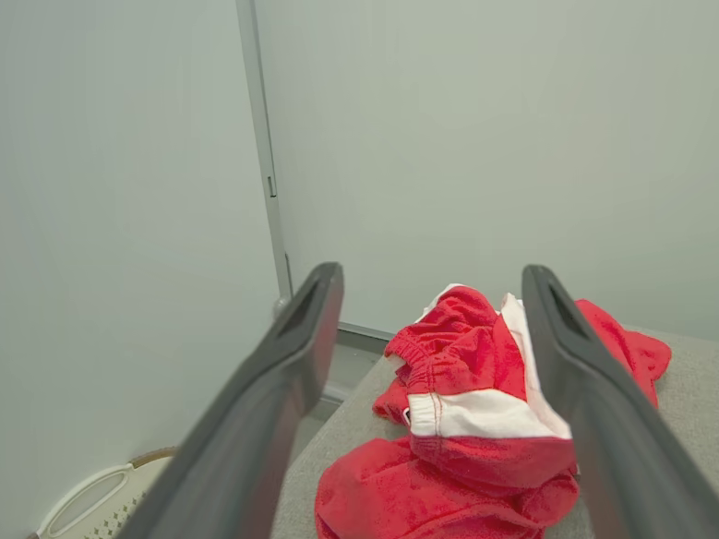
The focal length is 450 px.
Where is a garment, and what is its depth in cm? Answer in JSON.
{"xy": [453, 493], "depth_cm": 24.1}
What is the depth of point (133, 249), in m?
0.53
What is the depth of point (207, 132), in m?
0.59
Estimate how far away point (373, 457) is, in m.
0.28
